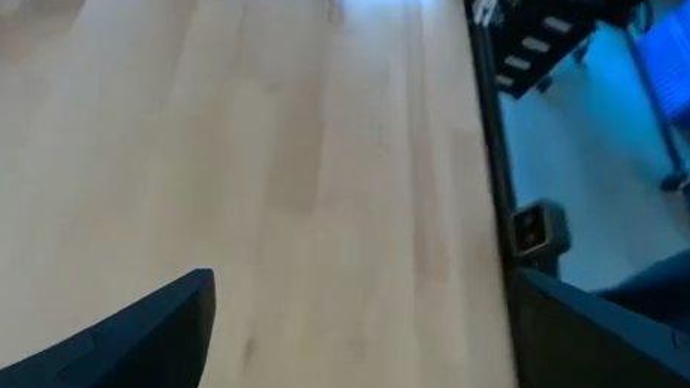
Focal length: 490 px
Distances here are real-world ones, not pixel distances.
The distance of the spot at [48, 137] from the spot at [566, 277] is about 167 cm.
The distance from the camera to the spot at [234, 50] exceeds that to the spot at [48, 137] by 11 cm.
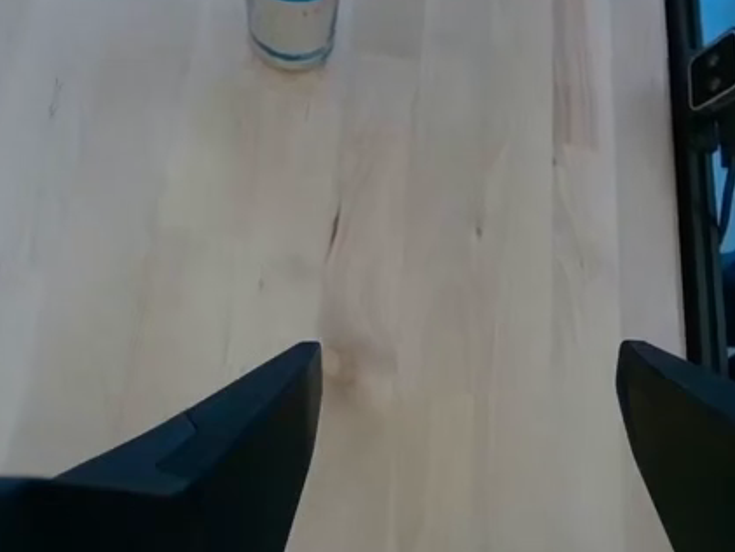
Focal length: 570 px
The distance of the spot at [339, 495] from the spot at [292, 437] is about 23 cm.
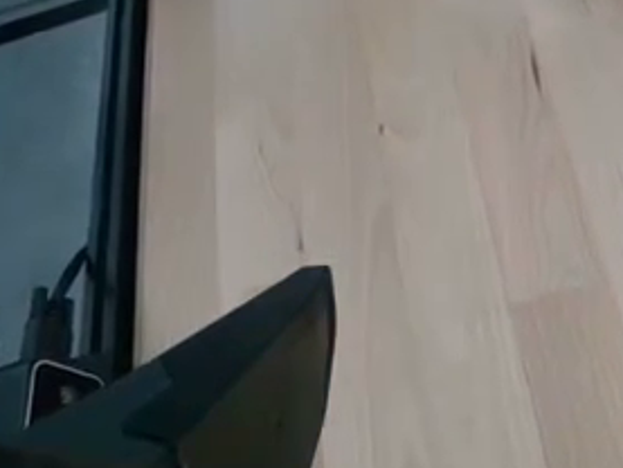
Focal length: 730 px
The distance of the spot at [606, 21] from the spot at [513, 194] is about 11 cm.
